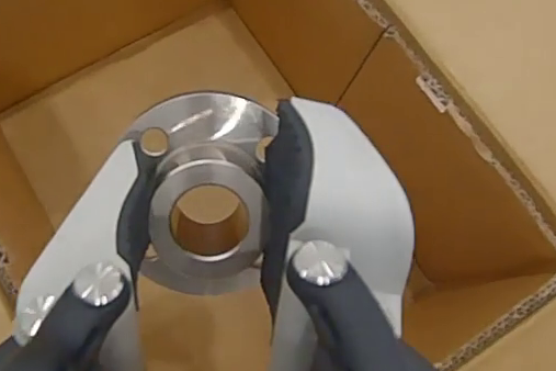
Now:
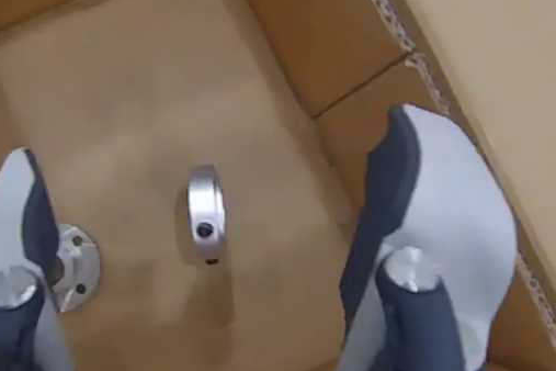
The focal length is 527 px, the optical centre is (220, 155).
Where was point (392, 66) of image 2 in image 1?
[378, 42]
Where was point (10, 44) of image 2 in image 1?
[65, 92]
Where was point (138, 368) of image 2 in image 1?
[198, 356]
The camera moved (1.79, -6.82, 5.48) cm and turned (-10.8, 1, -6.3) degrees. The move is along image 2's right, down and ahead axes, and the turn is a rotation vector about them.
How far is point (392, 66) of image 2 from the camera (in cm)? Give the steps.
Same point in image 1: (378, 42)
Lens distortion: small
Without the rotation = (378, 42) rotated by (10.8, -1, 6.3) degrees = (394, -47)
Shift in y = -47 - 66 = -113 px
Pixels from centre = -47 - 155 = -202 px
Depth = (focal length * move down - pixels from centre * move ahead) / shift = (527 * (-6.82) - (-202) * 5.48) / (-113) = (-3594.14 - (-1106.96)) / (-113) = -2487.18 / (-113) = 22.0 cm
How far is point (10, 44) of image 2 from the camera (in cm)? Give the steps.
Same point in image 1: (65, 92)
Lens distortion: small
Without the rotation = (65, 92) rotated by (10.8, -1, 6.3) degrees = (62, -31)
Shift in y = -31 - 44 = -75 px
Pixels from centre = -31 - 155 = -186 px
Depth = (focal length * move down - pixels from centre * move ahead) / shift = (527 * (-6.82) - (-186) * 5.48) / (-75) = (-3594.14 - (-1019.28)) / (-75) = -2574.86 / (-75) = 34.3 cm
